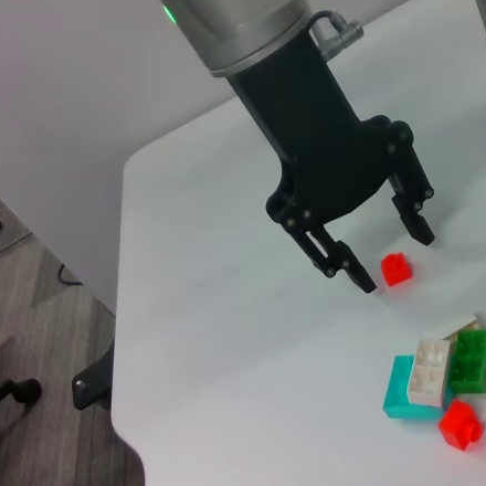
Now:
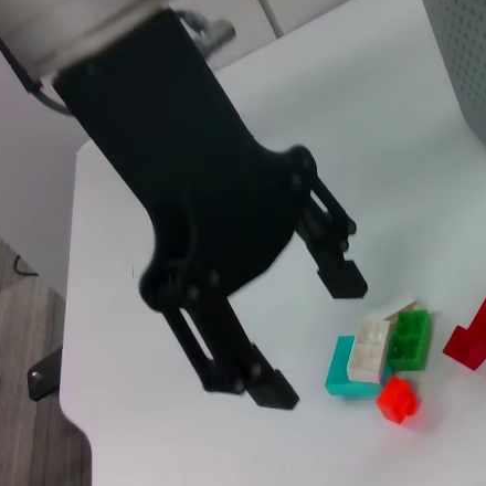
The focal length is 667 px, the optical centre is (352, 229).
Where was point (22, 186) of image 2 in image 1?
[71, 199]
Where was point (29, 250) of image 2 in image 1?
[74, 258]
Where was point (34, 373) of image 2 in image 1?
[79, 382]
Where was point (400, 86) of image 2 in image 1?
[450, 96]
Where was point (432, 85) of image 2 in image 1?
[483, 94]
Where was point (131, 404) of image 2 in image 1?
[184, 423]
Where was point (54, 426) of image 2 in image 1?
[98, 435]
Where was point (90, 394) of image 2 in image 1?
[141, 412]
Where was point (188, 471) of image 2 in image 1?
out of view
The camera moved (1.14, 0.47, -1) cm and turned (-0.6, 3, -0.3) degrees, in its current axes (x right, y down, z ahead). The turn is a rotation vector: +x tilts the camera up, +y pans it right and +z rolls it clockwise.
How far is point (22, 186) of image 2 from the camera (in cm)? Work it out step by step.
Same point in image 1: (71, 199)
Lens distortion: small
Corrected for the turn = (71, 199) rotated by (0.6, -3, 0.3) degrees = (29, 190)
Shift in x = 29 - 22 = 7 px, too small to triangulate
Depth by eye ~ 73.4 cm
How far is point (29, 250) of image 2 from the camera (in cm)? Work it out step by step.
Same point in image 1: (74, 258)
Lens distortion: small
Corrected for the turn = (74, 258) rotated by (0.6, -3, 0.3) degrees = (32, 250)
Shift in x = 32 - 29 = 3 px, too small to triangulate
Depth by eye ~ 78.7 cm
